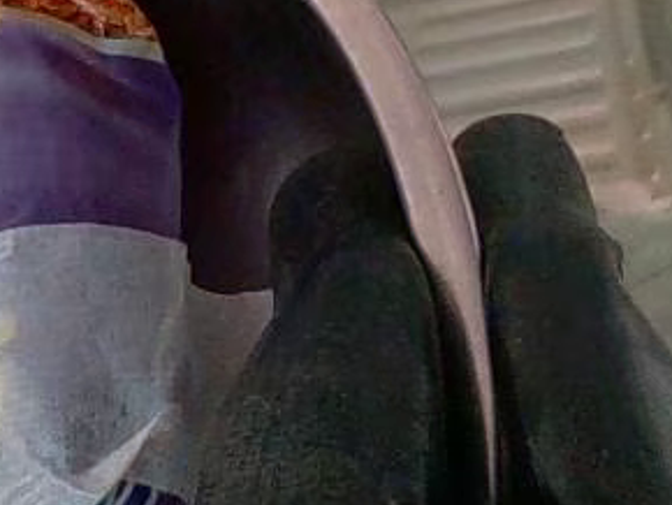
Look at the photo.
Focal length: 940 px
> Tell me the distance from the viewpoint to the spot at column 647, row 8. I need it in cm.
57.3 centimetres
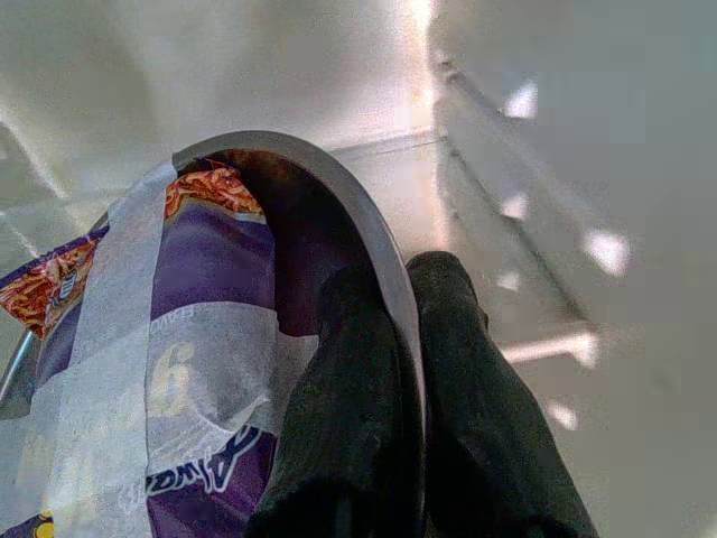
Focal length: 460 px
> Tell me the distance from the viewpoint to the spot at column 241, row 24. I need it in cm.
30.0 centimetres
